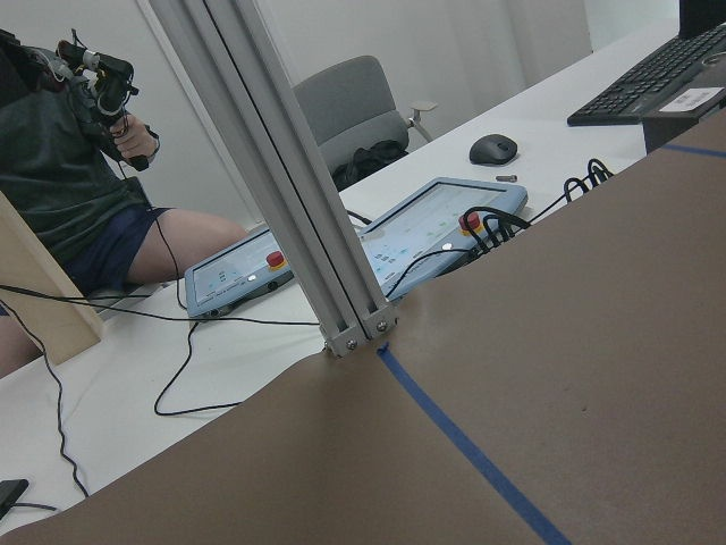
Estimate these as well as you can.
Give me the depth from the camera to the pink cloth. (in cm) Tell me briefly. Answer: No pink cloth in view, so I can't say.
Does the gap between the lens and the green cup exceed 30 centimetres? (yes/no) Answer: I can't answer that: there isn't a green cup in the photo.
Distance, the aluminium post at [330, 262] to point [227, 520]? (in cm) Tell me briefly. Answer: Best guess: 20.9 centimetres.
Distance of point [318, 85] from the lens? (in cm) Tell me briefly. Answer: About 190.9 centimetres from the camera.
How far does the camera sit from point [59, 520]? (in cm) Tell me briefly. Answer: 43.4 centimetres from the camera.
